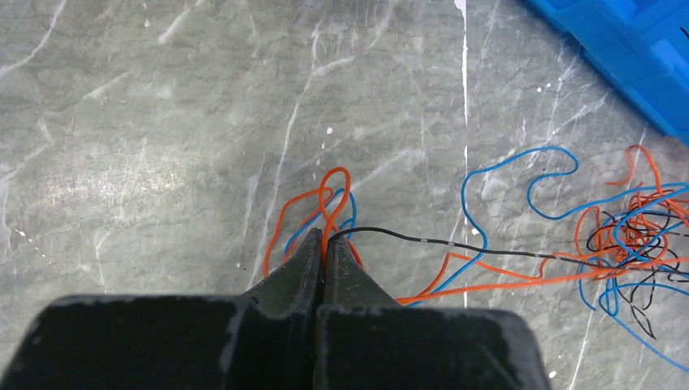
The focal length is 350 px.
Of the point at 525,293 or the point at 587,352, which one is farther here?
the point at 587,352

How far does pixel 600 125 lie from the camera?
0.292 meters

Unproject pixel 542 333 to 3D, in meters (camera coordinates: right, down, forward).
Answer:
(0.158, 0.108, 0.276)

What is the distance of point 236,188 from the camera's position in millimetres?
198

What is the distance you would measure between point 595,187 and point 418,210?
17.0 cm

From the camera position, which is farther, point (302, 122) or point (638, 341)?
point (638, 341)

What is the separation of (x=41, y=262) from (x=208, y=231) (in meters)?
0.077

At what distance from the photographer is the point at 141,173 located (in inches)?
7.17

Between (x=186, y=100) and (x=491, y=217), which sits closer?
(x=186, y=100)

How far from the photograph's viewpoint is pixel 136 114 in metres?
0.181

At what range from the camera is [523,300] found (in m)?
0.269

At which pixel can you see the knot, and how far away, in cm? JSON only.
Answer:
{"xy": [634, 236], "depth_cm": 30.5}

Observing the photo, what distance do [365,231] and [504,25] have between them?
0.185 m

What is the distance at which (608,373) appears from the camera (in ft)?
0.991

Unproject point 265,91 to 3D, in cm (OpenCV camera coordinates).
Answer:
(-4.5, -6.1, 20.2)

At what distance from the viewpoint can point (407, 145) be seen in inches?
9.16

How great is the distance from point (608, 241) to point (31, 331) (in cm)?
36.8

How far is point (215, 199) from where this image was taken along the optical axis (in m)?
0.194
